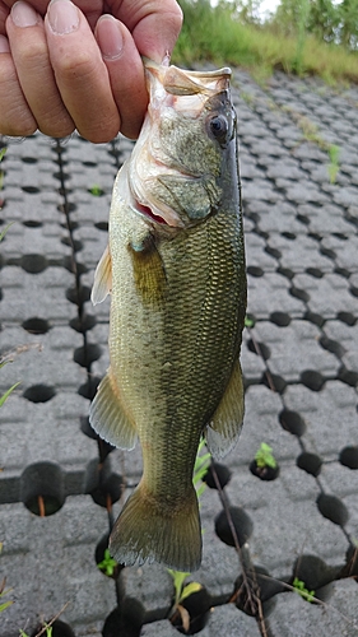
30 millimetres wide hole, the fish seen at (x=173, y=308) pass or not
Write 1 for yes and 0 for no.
0
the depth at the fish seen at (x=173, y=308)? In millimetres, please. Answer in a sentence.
From the viewpoint of this photo, the fish seen at (x=173, y=308) is 384 millimetres away.
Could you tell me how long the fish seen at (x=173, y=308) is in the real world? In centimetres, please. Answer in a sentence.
The maximum extent of the fish seen at (x=173, y=308) is roughly 24 centimetres.
